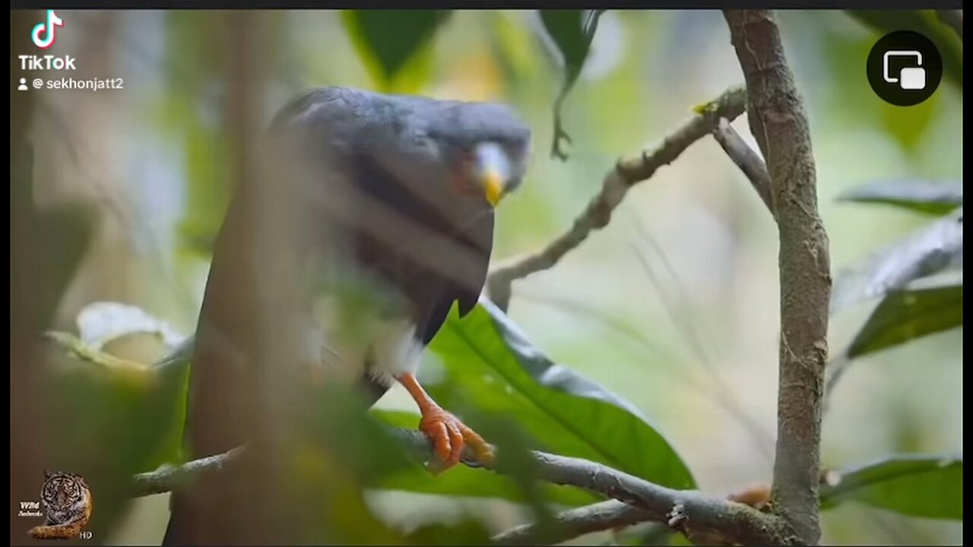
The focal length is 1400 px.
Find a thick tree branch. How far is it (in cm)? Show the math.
Pixel: (565, 473)
Endpoints: (141, 473), (784, 526)
Size in pixels = sqrt((784 - 141)^2 + (526 - 473)^2) = 645 px
True size ≈ 38.0 cm
Distance from the camera = focal length * true size / size in pixels = 1400 * 38.0 / 645 = 82.5 cm
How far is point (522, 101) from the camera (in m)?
0.843
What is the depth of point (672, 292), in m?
0.843
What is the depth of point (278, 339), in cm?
82.9
